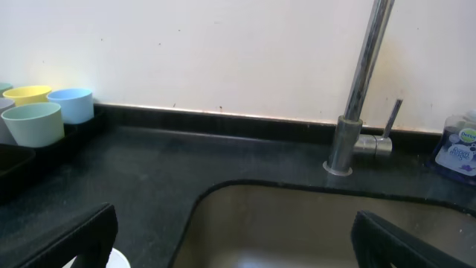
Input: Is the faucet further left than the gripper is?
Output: no
